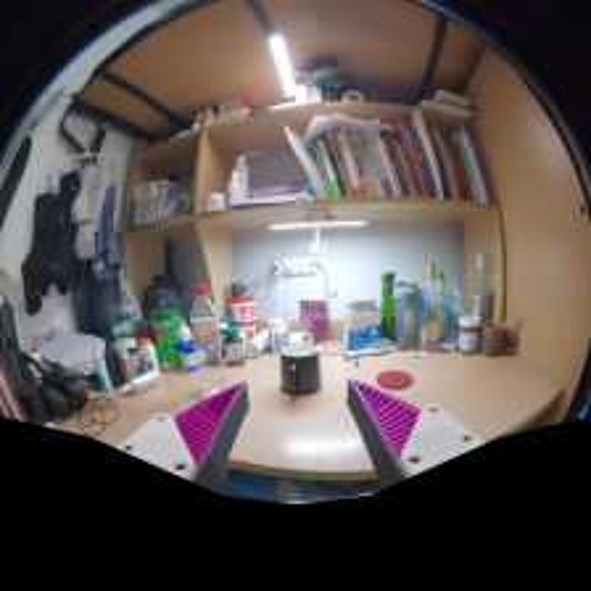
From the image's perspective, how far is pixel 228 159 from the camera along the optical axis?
2.804ft

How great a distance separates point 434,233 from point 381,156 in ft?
1.540

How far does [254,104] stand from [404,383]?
3.767ft

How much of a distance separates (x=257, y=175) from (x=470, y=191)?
90.5cm

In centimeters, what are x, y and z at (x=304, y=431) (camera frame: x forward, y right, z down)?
(35.1, 1.4, 23.9)

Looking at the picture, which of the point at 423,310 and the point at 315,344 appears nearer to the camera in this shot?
the point at 423,310

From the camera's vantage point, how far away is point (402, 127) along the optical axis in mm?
557

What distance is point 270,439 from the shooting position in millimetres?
329

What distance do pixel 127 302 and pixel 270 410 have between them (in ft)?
2.318

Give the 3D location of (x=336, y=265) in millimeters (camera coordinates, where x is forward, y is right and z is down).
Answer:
(992, 172, -127)

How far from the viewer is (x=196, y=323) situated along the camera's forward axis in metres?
0.445

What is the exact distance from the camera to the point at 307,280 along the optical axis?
3.369 ft

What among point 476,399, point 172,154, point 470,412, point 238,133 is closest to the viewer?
point 470,412

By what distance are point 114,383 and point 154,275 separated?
1.600 feet

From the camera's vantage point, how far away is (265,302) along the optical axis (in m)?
1.055

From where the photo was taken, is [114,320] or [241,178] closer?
[114,320]

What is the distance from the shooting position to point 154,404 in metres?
0.396

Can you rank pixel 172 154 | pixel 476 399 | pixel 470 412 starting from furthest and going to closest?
pixel 172 154 → pixel 476 399 → pixel 470 412

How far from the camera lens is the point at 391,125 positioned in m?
0.630

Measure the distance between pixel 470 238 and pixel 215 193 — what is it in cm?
98.0

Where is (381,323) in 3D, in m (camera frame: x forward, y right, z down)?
(0.804, 0.309, 0.106)

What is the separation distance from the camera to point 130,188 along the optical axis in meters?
0.717
